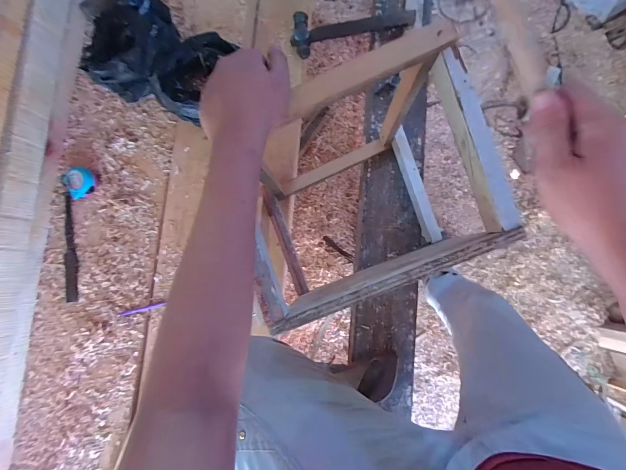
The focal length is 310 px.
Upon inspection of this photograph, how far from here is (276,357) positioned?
0.473m

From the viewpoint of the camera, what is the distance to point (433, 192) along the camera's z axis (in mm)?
1196

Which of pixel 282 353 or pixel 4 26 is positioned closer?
pixel 282 353

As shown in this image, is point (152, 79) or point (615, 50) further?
point (615, 50)

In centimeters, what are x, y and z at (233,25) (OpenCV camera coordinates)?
(-18.1, -47.4, 70.6)

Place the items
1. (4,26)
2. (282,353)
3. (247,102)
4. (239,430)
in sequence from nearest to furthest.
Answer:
(247,102)
(239,430)
(282,353)
(4,26)

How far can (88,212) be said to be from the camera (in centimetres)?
68.0

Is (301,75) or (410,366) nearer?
(410,366)

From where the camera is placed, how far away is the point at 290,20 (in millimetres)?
776

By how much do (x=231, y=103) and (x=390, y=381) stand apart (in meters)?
0.589

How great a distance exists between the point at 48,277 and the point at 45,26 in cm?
52.9

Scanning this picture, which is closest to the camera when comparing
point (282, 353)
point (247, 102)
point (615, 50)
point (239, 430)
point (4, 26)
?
point (247, 102)

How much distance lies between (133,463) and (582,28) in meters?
1.704

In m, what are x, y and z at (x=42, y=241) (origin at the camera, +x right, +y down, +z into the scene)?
(-0.596, 0.015, 0.687)

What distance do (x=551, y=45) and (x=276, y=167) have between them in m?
1.199

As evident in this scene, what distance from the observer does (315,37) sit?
71.1 centimetres

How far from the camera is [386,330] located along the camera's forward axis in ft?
2.145

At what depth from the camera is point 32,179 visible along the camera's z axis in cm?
63.2

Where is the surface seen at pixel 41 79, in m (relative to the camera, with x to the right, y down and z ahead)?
(-0.565, -0.324, 0.647)

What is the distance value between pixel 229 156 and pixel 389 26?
616mm

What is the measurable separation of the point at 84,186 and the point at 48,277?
8.78 inches

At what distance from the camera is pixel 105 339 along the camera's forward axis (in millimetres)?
637

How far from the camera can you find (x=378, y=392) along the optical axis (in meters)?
0.639
